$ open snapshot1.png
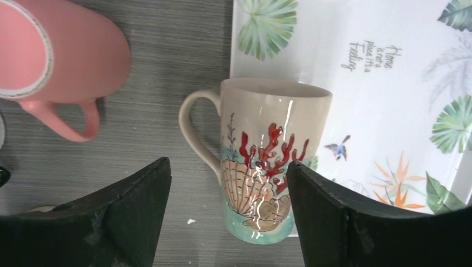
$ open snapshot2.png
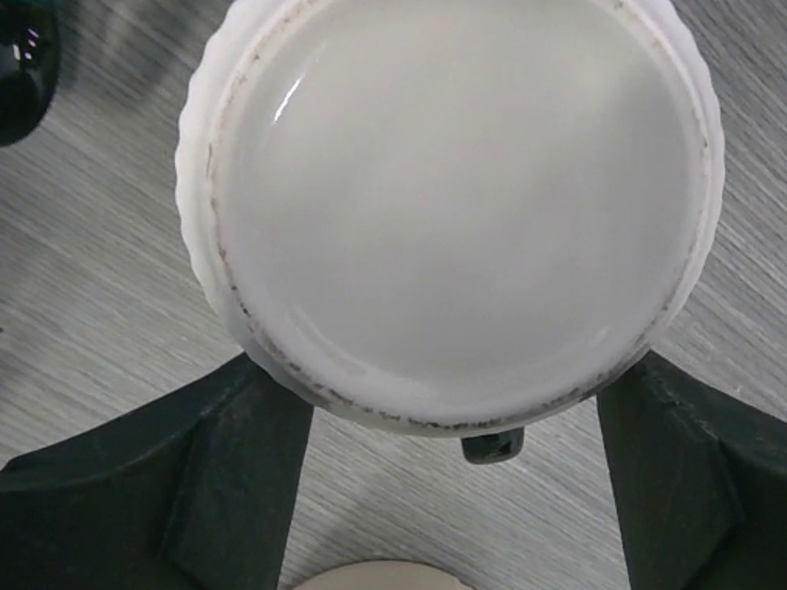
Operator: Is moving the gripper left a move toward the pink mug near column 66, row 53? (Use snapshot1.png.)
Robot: yes
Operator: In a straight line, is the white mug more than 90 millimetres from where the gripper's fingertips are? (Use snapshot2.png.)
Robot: no
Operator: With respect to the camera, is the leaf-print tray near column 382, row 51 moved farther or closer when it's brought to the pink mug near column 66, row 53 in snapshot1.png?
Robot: closer
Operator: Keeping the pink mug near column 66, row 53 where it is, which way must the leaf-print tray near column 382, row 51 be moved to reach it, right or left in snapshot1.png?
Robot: left
